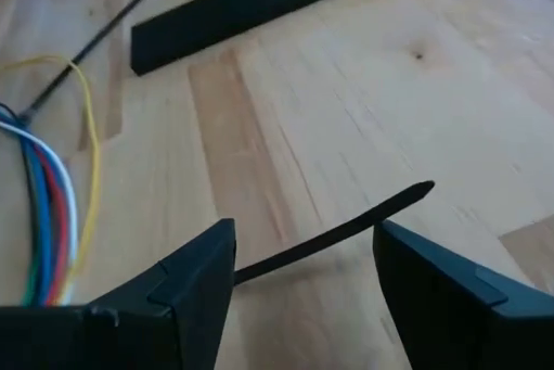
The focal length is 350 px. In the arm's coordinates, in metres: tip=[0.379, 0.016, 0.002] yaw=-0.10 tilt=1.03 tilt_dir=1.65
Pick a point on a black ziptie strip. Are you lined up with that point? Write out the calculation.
Black ziptie strip: at (362, 224)
Spot straight below the gripper: (319, 258)
Gap right in the picture ≈ 0.016 m
Gap up in the picture ≈ 0.012 m
Picture right, in the arm's axes = (cos(yaw), sin(yaw)) = (cos(-0.10), sin(-0.10)) = (0.995, -0.100)
Picture up, in the arm's axes = (-sin(yaw), cos(yaw)) = (0.100, 0.995)
Move = gap right × picture right + gap up × picture up = 0.016 × (0.995, -0.100) + 0.012 × (0.100, 0.995) = (0.017, 0.010) m
Target = tip + move = (0.379, 0.016) + (0.017, 0.010) = (0.396, 0.026) m
Length of the move = √(0.017² + 0.010²) = 0.01972 m
Lined up (within 0.02 m)? 0.01972 < 0.02, so yes
